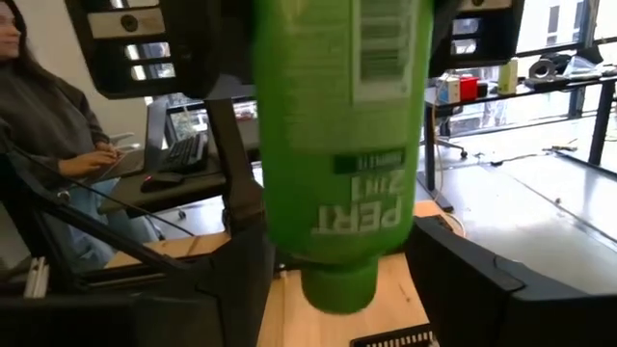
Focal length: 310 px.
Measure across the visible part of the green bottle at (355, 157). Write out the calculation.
Physical span ~ 3.6 cm
Endpoints: (262, 157), (416, 157)
Span in the image = 416 - 262 = 154 px
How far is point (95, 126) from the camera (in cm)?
137.9
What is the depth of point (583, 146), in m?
2.855
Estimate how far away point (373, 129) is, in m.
0.066
